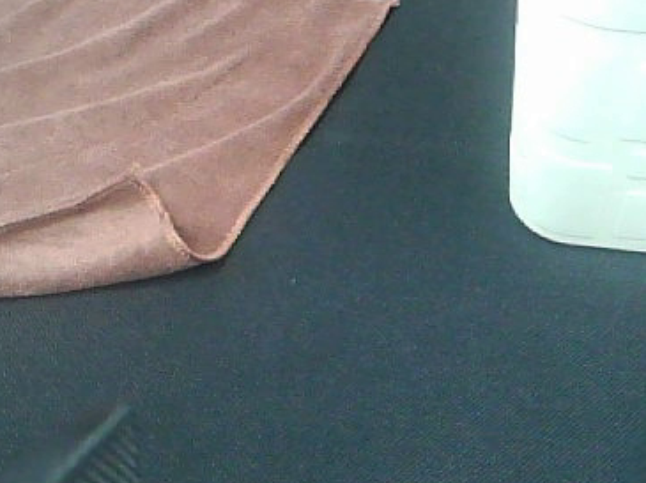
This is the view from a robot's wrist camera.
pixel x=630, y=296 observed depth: 16.9 inches
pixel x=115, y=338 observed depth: 16.8 inches
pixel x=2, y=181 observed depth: 19.2 inches
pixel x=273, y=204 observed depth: 18.7 inches
